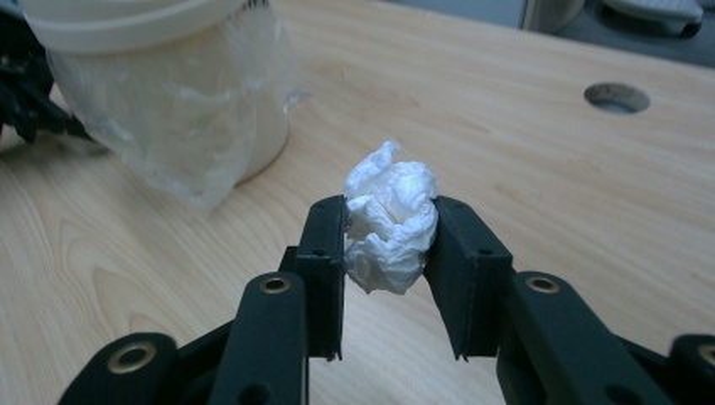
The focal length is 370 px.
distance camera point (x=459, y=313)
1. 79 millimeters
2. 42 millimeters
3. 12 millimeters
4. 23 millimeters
1
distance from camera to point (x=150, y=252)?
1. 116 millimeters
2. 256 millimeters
2
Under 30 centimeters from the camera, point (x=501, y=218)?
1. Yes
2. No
1
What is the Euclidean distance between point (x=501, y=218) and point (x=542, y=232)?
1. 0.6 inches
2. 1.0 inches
2
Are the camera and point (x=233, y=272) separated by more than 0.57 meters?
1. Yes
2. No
2
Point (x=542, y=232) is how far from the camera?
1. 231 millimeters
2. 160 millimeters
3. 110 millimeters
1
